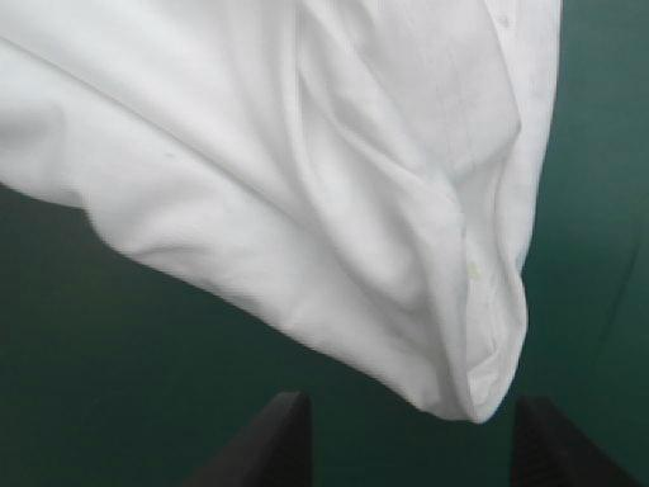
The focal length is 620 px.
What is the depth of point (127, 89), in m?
0.177
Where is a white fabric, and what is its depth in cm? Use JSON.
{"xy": [325, 161], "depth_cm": 16.1}
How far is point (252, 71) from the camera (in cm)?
16.9
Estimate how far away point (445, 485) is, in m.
0.208
